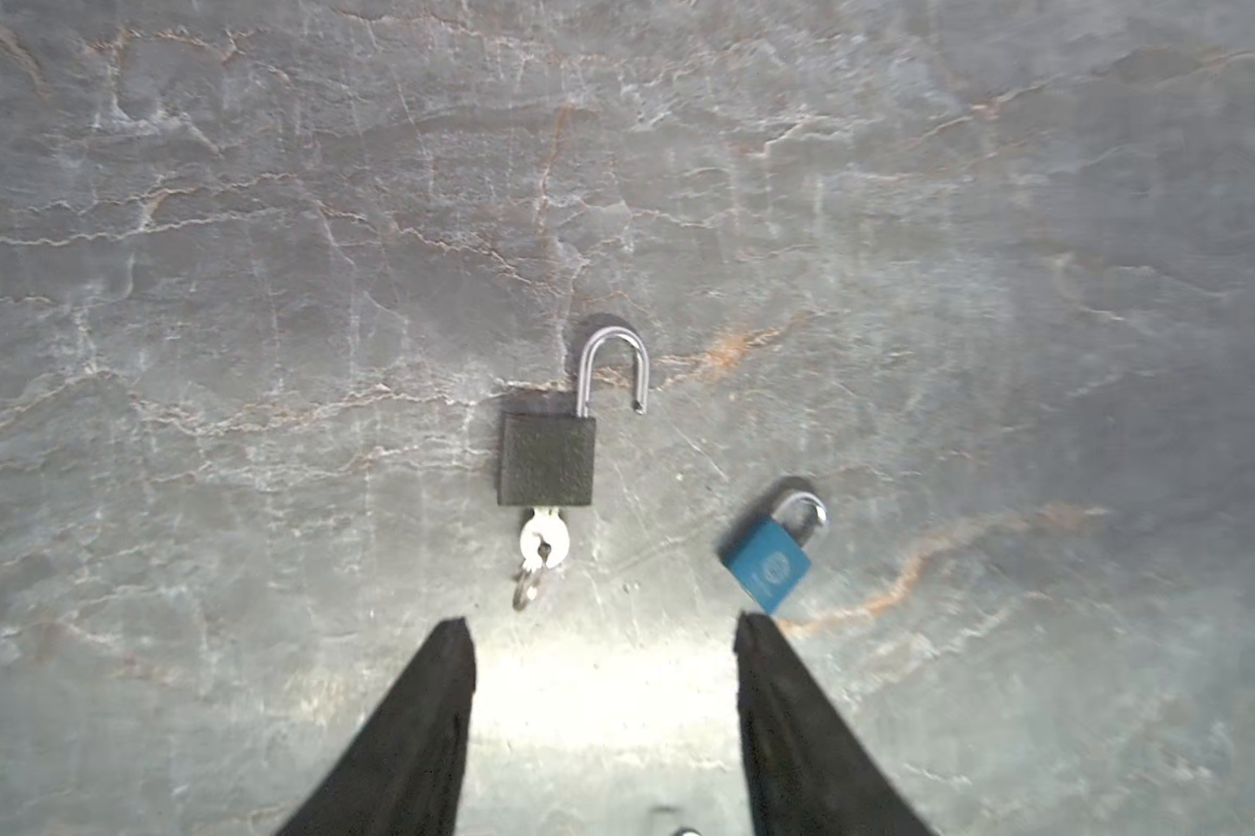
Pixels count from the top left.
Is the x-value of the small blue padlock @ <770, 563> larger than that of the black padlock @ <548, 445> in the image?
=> yes
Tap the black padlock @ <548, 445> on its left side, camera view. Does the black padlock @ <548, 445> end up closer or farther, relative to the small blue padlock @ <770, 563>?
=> closer
